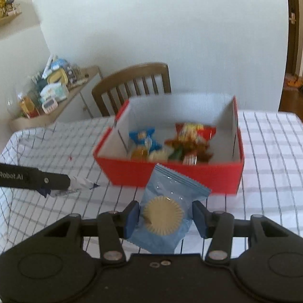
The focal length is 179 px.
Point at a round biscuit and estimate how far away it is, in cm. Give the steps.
Pixel: (168, 210)
Edge pixels: (142, 209), (181, 223)
Apparent span = sqrt((181 - 142)^2 + (223 - 209)^2) = 41 px
Physical span ≈ 3.2 cm
Depth = focal length * physical span / apparent span = 179 * 3.2 / 41 = 14.0 cm
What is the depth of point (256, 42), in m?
0.812
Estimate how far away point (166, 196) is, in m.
0.141
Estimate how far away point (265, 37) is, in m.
0.767
